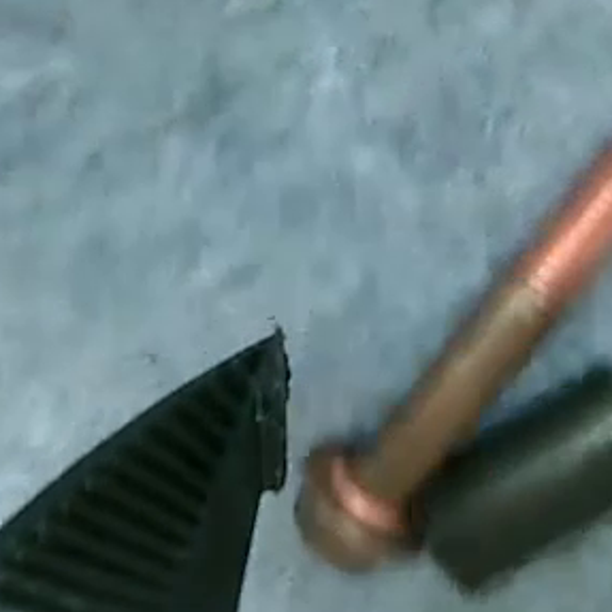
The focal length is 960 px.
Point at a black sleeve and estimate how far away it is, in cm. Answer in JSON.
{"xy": [536, 480], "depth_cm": 13.1}
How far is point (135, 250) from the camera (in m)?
0.134
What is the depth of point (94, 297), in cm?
13.8
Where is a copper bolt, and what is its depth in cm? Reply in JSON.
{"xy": [514, 325], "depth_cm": 12.9}
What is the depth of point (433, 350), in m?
0.138
